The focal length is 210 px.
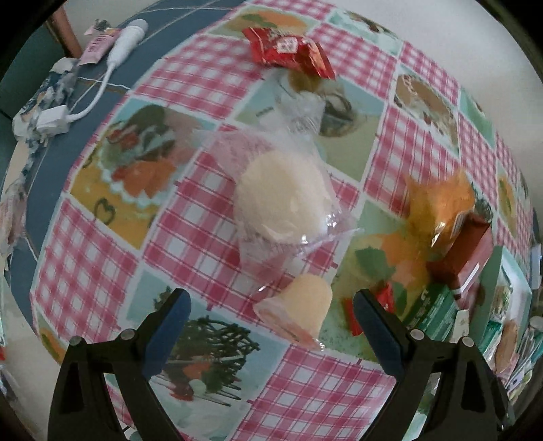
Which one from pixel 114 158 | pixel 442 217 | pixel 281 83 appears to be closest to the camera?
pixel 442 217

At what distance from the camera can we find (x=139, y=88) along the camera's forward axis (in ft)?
0.485

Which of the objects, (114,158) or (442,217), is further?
(114,158)

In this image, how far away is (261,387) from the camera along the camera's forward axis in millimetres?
124

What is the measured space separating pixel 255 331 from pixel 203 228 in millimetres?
79

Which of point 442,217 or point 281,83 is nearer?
point 442,217

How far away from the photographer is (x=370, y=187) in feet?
0.494

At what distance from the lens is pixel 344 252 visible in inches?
5.59

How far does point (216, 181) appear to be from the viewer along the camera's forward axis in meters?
0.141

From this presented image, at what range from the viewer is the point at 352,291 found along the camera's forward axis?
139mm

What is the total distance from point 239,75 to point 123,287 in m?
0.211

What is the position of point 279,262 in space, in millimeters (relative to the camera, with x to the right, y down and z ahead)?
(6, 19, 137)

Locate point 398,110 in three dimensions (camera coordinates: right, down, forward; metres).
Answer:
(0.139, -0.134, 0.167)

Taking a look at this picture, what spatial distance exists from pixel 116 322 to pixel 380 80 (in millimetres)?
360

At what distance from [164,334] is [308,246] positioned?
0.339 feet

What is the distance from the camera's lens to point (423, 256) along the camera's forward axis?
0.483ft

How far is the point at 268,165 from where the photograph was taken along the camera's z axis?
0.109 m
